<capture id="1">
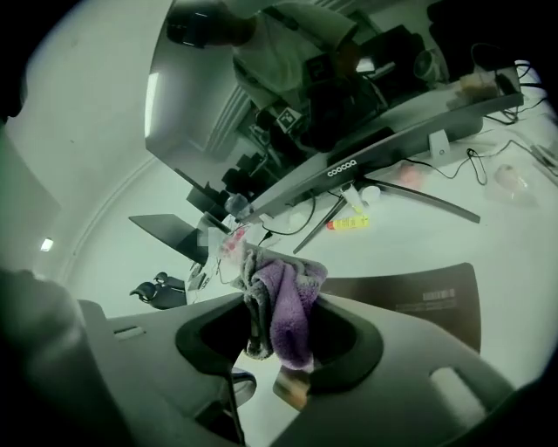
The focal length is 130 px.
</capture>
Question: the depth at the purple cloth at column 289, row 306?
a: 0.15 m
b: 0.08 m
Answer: b

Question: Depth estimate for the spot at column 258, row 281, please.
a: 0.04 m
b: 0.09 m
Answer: b

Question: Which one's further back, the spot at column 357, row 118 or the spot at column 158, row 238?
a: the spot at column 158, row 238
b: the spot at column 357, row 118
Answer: a

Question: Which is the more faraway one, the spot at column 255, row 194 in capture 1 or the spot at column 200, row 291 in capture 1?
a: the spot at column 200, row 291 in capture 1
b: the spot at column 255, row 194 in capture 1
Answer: a

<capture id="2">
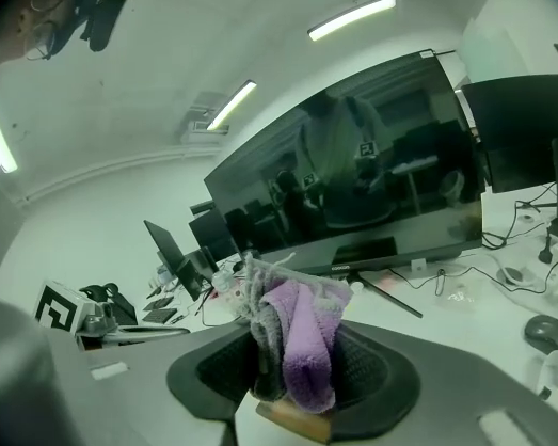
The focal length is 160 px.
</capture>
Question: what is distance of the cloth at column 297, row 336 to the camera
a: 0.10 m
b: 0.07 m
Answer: b

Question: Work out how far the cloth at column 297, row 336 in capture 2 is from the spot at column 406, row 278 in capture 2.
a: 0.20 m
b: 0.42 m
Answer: b

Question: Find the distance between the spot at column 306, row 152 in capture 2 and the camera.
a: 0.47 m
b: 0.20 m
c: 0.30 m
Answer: c

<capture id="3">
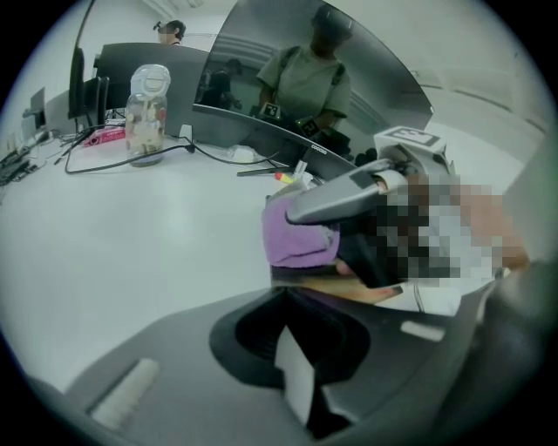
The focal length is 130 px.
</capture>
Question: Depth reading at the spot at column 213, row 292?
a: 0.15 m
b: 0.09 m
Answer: b

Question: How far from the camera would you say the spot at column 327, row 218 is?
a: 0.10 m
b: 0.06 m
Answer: a

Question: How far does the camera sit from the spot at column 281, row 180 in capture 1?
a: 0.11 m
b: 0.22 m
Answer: b

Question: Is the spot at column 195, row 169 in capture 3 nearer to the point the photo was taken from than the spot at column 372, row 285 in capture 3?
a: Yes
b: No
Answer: b

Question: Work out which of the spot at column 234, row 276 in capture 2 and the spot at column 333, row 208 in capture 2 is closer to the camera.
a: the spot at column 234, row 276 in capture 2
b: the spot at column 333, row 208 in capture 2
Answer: b

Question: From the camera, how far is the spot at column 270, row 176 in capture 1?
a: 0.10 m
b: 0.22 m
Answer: b

